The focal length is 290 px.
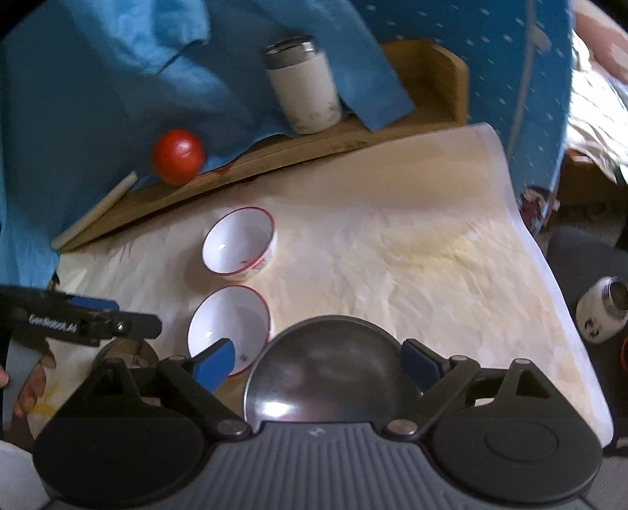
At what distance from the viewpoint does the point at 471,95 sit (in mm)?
316

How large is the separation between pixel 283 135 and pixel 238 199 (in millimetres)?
106

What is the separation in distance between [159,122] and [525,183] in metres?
0.57

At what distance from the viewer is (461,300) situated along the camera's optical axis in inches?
9.15

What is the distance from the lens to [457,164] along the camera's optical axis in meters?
0.26

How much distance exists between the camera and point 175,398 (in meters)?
0.07

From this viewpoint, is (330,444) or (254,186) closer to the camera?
(330,444)

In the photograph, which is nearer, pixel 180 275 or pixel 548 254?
pixel 180 275

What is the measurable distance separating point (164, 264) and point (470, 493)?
1.352ft

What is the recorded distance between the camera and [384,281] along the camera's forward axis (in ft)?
0.87

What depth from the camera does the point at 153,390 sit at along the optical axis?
0.261 feet

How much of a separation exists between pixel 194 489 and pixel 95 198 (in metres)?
0.53

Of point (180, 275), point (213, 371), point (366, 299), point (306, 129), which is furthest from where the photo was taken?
point (180, 275)

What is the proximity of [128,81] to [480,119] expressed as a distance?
18.86 inches

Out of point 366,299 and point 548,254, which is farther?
point 548,254

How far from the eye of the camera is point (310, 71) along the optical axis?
24.4 cm

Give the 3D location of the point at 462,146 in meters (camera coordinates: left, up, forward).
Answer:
(-0.146, 0.126, 0.247)

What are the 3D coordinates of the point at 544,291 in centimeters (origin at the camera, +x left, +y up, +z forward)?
(-20.9, -1.8, 20.9)

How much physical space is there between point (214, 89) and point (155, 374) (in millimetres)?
330

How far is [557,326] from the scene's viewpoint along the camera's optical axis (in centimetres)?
18.9

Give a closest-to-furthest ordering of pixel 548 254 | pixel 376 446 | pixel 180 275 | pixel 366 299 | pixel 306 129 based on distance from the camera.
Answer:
pixel 376 446 < pixel 366 299 < pixel 306 129 < pixel 180 275 < pixel 548 254

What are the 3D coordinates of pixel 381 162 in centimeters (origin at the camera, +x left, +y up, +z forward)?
(-6.8, 11.8, 29.2)

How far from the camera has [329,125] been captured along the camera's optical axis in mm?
304
